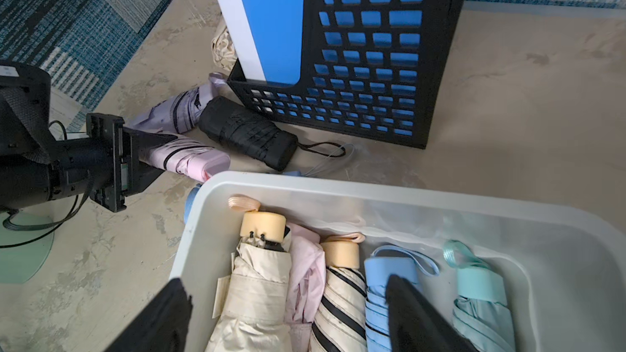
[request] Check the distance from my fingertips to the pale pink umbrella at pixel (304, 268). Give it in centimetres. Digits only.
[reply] 19.3
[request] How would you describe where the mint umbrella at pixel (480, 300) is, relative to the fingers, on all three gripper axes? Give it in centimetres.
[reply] 15.8 to the right / 13.0 down / 9.1 forward
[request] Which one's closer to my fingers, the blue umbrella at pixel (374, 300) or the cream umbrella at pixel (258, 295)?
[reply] cream umbrella
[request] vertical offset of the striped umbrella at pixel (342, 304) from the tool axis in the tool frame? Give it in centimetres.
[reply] 16.6 down
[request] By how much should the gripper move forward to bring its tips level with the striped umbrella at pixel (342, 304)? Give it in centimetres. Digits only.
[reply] 11.2
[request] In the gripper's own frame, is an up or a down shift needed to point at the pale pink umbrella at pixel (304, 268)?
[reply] down
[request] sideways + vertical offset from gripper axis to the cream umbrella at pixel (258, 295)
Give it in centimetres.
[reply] 2.5 to the left / 13.2 down
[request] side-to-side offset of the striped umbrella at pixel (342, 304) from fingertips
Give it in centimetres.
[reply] 5.1 to the right
